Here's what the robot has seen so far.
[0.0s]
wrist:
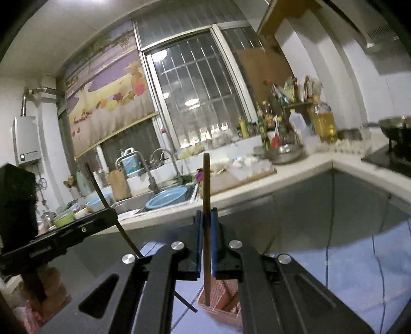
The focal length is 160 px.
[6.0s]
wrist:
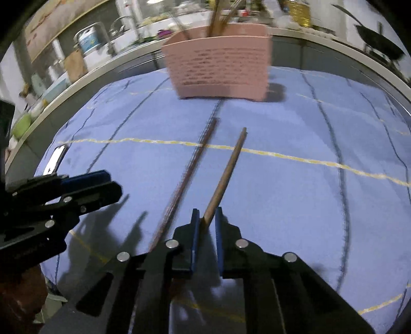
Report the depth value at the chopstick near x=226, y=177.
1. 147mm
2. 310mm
1.
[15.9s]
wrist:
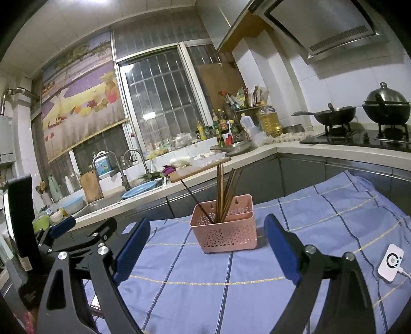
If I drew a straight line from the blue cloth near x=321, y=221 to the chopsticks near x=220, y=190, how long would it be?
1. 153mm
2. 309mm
2.
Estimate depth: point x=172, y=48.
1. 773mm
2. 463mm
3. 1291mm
3.
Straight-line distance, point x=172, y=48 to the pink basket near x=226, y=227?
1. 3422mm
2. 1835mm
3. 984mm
2.
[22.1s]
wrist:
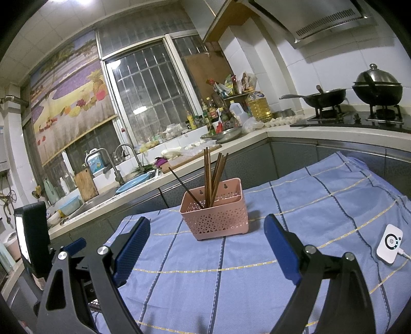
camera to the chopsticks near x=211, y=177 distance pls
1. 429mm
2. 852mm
1.
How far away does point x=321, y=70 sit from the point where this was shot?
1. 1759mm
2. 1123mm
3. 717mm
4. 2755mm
3.
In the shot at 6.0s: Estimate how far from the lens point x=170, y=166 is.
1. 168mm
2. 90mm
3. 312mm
1.
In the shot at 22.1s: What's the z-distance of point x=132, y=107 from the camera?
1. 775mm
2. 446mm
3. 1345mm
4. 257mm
3.
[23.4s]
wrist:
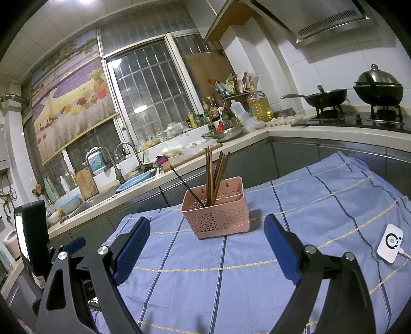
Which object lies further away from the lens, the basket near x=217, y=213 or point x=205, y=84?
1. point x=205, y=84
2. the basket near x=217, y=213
1.
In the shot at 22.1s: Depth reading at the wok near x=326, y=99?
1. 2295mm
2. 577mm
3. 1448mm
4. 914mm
2.
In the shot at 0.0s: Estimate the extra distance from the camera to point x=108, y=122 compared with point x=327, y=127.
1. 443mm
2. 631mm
1.
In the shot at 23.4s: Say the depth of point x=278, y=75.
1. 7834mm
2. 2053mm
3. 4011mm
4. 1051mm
4.
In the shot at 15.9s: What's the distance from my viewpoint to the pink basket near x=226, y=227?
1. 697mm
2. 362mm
2.
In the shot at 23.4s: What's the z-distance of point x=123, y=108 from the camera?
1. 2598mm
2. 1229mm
2.
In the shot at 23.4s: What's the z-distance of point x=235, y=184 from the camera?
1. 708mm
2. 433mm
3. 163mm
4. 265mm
2.
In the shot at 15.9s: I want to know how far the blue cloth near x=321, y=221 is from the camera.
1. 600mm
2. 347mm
2.
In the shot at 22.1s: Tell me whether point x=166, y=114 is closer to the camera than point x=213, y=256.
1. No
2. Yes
1.
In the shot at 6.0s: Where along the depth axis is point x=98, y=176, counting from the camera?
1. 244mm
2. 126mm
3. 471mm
2.
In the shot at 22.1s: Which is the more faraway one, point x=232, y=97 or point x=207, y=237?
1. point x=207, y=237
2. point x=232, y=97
2.
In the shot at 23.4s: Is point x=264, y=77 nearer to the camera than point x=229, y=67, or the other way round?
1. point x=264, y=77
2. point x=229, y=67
1.
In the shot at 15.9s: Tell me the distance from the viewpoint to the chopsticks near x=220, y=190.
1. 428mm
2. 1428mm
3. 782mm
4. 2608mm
1.
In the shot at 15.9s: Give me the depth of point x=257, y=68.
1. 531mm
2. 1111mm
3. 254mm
2.
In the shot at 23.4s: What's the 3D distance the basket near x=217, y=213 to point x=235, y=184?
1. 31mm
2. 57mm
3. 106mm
3.
